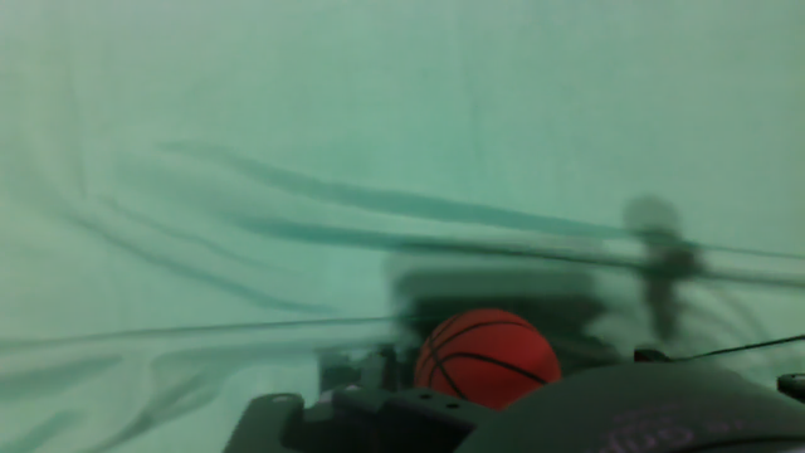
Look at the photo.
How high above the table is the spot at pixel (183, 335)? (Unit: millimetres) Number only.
0
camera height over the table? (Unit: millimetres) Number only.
267
